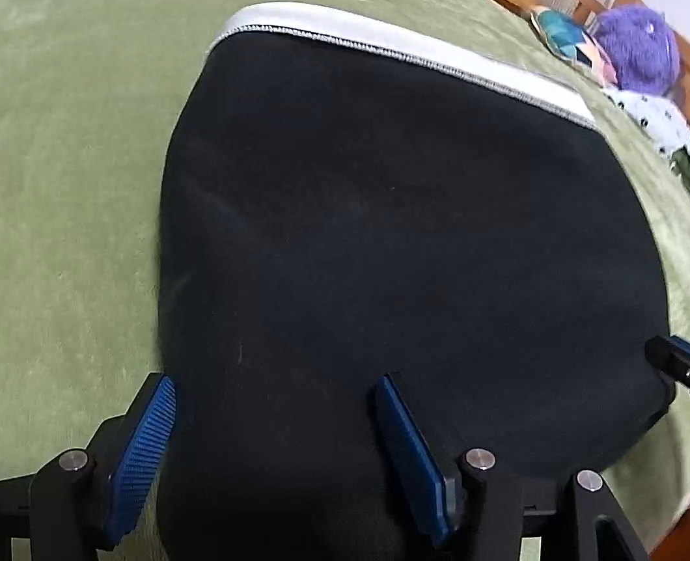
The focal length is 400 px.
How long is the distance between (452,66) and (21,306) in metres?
0.253

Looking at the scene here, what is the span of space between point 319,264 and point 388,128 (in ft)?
0.279

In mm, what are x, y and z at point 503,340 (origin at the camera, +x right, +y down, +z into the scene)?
(68, 25, 160)

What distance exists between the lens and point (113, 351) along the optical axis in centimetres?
13.6

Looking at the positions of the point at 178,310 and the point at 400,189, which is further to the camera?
the point at 400,189

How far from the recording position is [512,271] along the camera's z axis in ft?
0.583

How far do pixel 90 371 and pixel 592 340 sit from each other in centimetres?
23.0

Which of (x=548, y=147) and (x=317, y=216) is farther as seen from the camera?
(x=548, y=147)

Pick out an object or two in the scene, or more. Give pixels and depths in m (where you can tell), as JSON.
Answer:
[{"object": "purple plush toy", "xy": [637, 47]}, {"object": "black pants", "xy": [403, 243], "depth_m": 0.170}]

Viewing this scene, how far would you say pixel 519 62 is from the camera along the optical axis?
631 millimetres

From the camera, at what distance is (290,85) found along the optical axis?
0.179 m

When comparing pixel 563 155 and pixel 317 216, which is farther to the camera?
pixel 563 155

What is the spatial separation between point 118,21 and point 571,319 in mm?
451

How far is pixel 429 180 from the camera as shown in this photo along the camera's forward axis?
0.615 feet

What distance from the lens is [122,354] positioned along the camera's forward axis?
0.137 metres

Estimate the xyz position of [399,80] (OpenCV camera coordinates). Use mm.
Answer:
(32, -104, 192)

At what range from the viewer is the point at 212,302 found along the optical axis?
125 millimetres

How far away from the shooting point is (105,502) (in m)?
0.057
